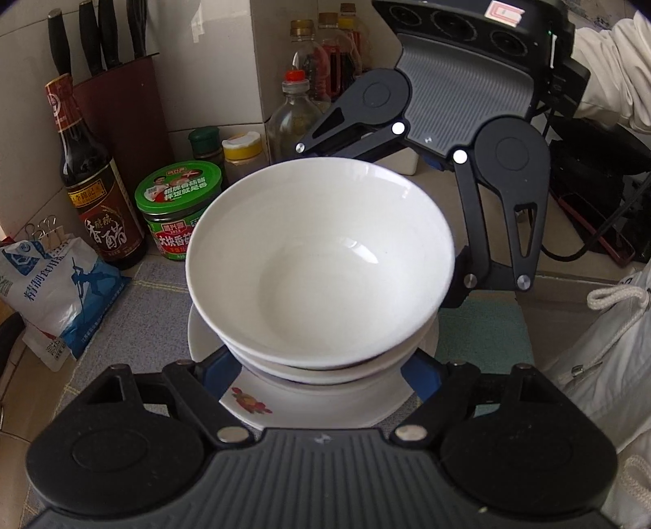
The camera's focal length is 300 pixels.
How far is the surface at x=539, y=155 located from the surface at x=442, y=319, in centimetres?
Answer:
17.4 cm
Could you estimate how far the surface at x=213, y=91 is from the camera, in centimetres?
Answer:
31.8 cm
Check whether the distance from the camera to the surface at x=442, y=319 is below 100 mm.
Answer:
no
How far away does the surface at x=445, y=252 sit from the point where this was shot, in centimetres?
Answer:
10.9 cm
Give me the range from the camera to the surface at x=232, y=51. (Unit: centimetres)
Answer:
27.6 cm
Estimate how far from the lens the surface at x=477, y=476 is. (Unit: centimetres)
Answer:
4.2 cm
